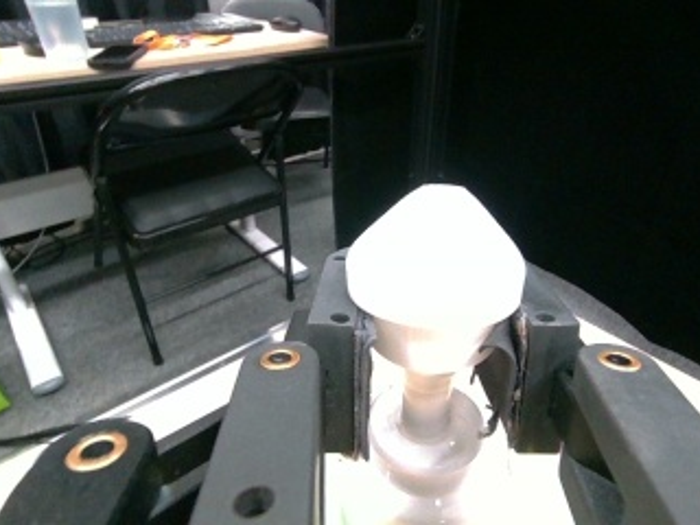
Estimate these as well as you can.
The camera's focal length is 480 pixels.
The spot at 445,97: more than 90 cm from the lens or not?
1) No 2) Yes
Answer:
2) Yes
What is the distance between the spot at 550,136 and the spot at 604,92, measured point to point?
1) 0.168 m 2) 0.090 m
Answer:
1) 0.168 m
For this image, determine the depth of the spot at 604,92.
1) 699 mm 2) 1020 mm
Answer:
2) 1020 mm
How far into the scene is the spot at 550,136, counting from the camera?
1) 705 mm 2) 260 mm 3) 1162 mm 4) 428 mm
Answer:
3) 1162 mm
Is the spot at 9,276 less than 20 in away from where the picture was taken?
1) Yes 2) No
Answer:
2) No
